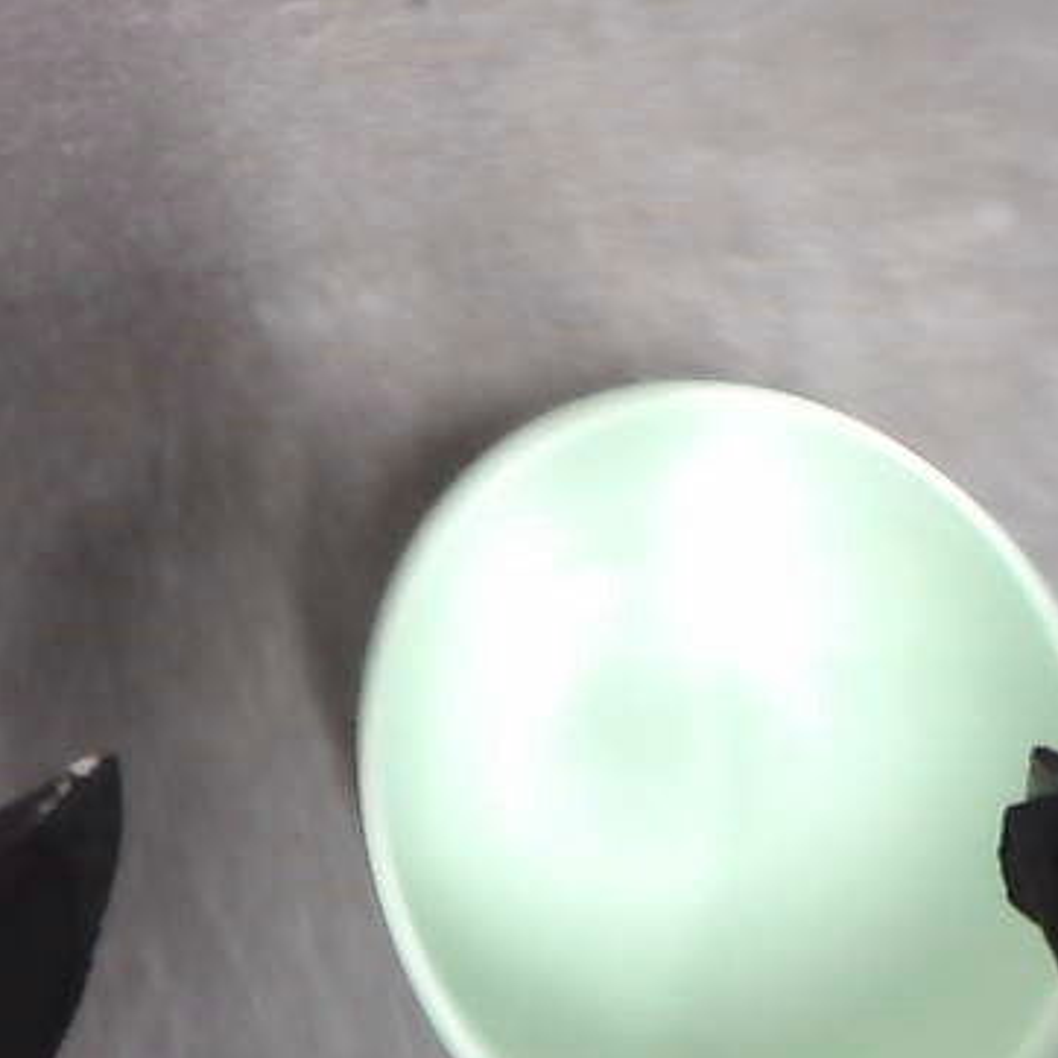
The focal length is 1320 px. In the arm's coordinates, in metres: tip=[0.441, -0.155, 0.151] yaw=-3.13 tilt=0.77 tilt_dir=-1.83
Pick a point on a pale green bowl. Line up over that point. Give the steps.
Pale green bowl: pixel (717, 676)
Going straight down, the gripper lands at: (437, 901)
Gap right in the picture ≈ 0.066 m
Gap up in the picture ≈ 0.053 m
Picture right, in the arm's axes = (cos(yaw), sin(yaw)) = (cos(-3.13), sin(-3.13)) = (-1.000, -0.012)
Picture up, in the arm's axes = (-sin(yaw), cos(yaw)) = (0.012, -1.000)
Move = gap right · picture right + gap up · picture up = 0.066 · (-1.000, -0.012) + 0.053 · (0.012, -1.000) = (-0.065, -0.054) m
New position = tip + move = (0.441, -0.155) + (-0.065, -0.054) = (0.376, -0.209) m
Distance to move = √((-0.065)² + (-0.054)²) = 0.085 m
Lined up before the move (within 0.02 m)? 0.085 ≥ 0.02, so no
